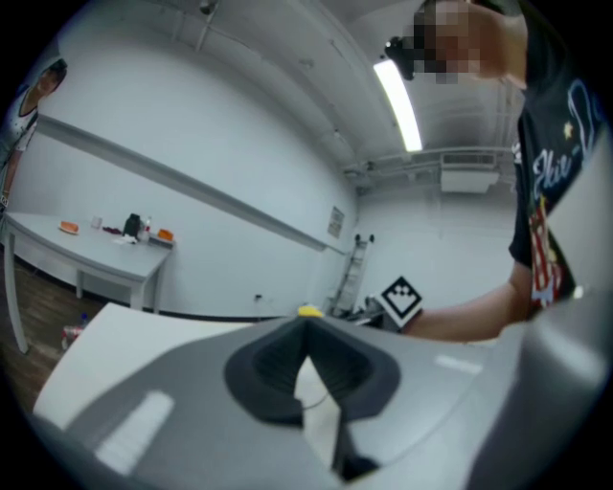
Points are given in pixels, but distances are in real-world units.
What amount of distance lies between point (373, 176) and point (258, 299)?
124.78 inches

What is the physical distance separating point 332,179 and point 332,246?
1285 mm

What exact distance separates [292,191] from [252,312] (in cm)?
177.3

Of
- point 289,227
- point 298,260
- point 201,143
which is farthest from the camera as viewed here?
point 298,260

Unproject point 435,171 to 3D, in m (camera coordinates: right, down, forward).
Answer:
(2.456, -1.408, 2.077)

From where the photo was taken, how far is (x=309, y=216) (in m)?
2.26

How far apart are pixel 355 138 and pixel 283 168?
1.47m

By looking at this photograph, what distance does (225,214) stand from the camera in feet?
4.82

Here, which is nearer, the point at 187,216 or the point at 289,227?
the point at 187,216

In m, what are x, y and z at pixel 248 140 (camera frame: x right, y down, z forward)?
(-0.704, -1.237, 1.421)

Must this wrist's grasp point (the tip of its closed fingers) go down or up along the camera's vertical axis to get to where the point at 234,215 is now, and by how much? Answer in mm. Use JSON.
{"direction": "up", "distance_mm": 383}

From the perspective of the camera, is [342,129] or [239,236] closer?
[239,236]

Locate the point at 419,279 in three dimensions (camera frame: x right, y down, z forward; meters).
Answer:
(1.925, 0.618, 2.114)

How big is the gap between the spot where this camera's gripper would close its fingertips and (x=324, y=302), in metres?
2.97

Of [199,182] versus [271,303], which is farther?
[271,303]

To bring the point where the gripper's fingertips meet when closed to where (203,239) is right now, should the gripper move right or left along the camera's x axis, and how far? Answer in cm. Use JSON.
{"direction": "left", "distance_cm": 111.0}

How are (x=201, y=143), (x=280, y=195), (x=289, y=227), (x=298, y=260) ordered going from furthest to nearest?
(x=298, y=260) → (x=289, y=227) → (x=280, y=195) → (x=201, y=143)

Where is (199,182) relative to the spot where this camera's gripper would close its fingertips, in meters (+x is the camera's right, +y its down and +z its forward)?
(-1.085, -0.673, 1.065)

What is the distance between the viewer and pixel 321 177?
2345 mm

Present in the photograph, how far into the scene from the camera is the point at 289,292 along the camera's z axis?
2.23m

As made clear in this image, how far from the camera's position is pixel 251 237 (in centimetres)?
171.5

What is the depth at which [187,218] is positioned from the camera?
119.6cm

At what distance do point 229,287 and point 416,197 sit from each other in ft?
11.75

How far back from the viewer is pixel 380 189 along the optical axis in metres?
3.05

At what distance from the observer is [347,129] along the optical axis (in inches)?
78.54

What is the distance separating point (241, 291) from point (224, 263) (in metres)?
0.43

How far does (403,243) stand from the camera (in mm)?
2460
